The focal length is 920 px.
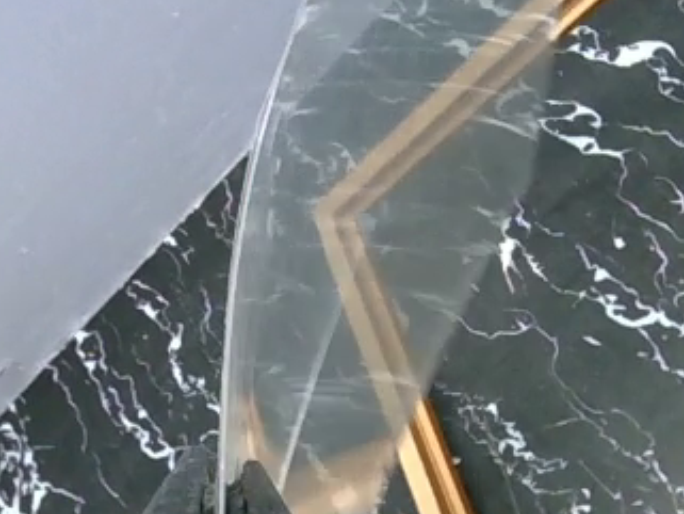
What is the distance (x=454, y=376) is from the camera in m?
0.562

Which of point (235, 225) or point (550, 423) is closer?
point (550, 423)

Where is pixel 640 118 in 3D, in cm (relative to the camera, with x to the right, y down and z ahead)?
(17.3, -7.9, 57.2)

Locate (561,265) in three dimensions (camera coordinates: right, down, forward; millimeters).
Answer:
(127, 6, 559)

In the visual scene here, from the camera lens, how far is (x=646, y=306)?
0.528 metres

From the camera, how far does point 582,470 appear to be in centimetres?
50.9

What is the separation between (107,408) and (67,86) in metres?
0.238

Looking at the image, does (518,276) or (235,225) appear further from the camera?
(235,225)

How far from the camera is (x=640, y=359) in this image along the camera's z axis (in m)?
0.519

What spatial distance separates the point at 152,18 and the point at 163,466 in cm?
30.0

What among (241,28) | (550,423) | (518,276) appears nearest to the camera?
(550,423)

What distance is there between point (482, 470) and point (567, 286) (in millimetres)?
117

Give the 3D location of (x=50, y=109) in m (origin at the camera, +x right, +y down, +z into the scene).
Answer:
(-0.189, -0.095, 0.592)

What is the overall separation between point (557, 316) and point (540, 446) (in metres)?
0.077

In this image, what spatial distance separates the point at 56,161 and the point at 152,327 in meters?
0.143

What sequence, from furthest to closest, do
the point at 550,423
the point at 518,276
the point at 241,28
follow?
the point at 241,28, the point at 518,276, the point at 550,423

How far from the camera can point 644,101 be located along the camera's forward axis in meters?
0.576

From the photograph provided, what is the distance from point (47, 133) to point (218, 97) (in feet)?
0.416

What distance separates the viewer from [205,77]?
648 millimetres

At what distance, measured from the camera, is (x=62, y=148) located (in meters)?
0.614

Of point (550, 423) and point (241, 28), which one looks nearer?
point (550, 423)

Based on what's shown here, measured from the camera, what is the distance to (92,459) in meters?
0.660

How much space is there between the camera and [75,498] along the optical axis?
0.656 m
